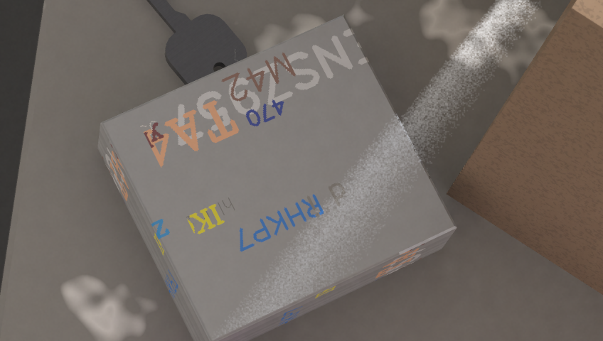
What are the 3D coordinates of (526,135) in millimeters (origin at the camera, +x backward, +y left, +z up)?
(-636, -62, 10)

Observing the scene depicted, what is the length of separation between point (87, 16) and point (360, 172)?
0.339ft

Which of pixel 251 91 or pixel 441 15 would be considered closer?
pixel 251 91

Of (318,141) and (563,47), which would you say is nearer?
(563,47)

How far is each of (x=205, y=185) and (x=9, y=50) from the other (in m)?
0.952

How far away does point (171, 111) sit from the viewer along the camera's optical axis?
26.83 inches

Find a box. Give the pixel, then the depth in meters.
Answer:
(274,185), 0.679 meters

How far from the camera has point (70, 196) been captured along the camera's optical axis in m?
0.700

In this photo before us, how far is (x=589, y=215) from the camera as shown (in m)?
0.661

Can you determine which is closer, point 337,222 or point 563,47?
point 563,47

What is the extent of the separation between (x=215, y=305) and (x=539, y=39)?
145mm

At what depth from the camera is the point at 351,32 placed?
69.5 centimetres

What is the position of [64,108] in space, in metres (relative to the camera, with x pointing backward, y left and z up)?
(-0.707, 0.073, 0.019)

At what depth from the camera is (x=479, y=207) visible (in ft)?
2.322

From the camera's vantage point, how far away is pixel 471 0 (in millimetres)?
733

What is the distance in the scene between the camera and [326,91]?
0.689 meters

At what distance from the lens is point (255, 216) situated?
2.217 feet

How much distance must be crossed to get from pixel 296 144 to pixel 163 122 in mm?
40
